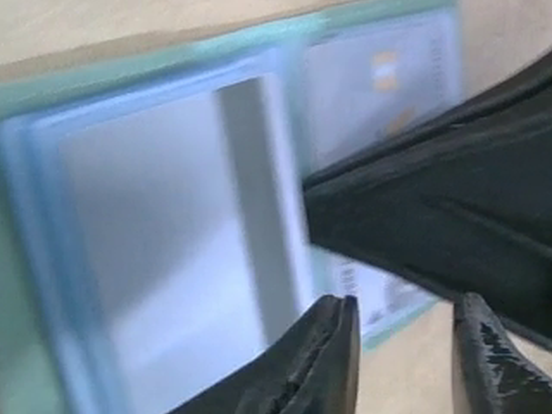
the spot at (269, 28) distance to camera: 19 cm
